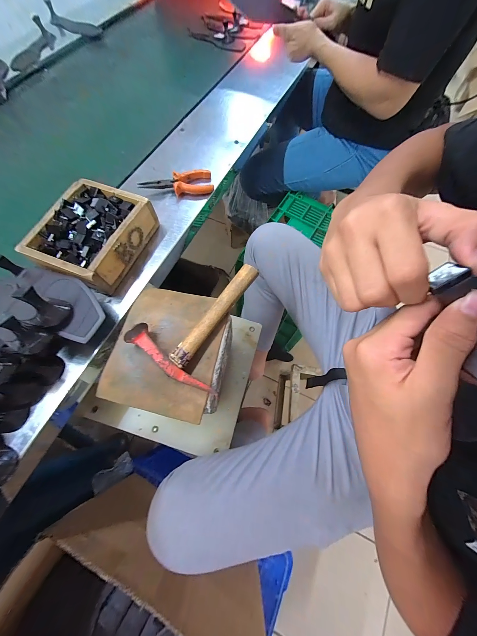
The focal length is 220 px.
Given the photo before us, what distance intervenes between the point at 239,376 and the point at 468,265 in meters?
0.39

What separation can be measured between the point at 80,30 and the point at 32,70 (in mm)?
320

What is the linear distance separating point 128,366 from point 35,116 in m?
0.88

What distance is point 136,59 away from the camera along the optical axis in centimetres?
77.5

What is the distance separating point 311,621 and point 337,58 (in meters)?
1.80

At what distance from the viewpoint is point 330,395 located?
1.368 ft

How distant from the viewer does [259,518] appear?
0.994ft

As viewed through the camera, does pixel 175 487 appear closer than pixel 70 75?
Yes

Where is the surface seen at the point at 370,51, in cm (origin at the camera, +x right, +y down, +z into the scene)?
(29.8, -60.2, 50.2)

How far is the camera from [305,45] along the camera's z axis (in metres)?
0.54

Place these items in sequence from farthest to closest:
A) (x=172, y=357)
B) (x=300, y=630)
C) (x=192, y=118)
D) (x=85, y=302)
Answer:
(x=300, y=630) > (x=192, y=118) > (x=85, y=302) > (x=172, y=357)

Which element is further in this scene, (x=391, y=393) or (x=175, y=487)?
(x=175, y=487)

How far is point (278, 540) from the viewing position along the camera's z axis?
30.8cm

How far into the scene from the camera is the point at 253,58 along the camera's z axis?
0.85 m

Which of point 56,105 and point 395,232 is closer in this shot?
point 395,232

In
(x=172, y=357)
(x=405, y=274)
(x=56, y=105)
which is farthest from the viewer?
(x=56, y=105)

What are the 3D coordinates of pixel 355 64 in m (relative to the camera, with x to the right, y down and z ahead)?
(0.266, -0.577, 0.506)

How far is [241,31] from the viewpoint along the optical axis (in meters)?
0.79

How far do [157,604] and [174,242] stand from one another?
0.62m

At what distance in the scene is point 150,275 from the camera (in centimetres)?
42.7

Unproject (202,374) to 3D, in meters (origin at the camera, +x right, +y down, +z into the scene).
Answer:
(-0.050, 0.079, 0.311)

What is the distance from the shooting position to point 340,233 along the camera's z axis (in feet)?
0.52

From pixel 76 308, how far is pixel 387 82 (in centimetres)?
77.8
